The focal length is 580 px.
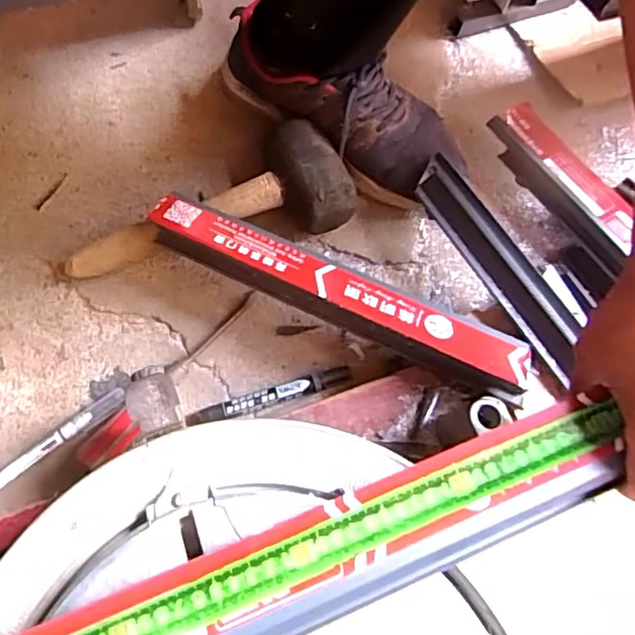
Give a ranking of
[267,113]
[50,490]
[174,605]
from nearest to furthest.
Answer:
1. [174,605]
2. [50,490]
3. [267,113]

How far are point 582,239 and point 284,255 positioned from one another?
267 mm

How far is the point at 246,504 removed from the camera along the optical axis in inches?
14.53

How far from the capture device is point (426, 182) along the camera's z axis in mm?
511

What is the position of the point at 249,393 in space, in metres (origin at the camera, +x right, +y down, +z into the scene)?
(-0.058, 0.058, 0.487)

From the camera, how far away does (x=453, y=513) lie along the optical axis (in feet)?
1.175

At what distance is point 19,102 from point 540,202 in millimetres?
544

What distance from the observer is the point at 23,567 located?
35.5 centimetres

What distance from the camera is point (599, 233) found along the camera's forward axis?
0.524 metres

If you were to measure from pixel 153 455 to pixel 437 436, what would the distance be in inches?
8.43

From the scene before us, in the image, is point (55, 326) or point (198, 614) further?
point (55, 326)

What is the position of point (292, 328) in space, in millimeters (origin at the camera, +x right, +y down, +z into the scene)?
(-24, 5, 517)

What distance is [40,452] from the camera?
0.451m

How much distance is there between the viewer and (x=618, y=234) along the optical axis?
1.732 feet

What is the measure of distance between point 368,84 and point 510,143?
0.153 meters

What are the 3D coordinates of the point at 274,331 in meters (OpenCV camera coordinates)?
(-0.040, 0.008, 0.514)

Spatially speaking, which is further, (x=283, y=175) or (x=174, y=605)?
(x=283, y=175)

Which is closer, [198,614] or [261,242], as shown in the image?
[198,614]

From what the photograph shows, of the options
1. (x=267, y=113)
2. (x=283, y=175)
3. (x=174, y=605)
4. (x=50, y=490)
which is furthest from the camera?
(x=267, y=113)

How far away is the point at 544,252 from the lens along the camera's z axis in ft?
1.860

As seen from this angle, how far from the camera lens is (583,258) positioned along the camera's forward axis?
536 mm

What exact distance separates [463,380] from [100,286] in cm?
31.9

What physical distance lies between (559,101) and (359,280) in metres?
0.335
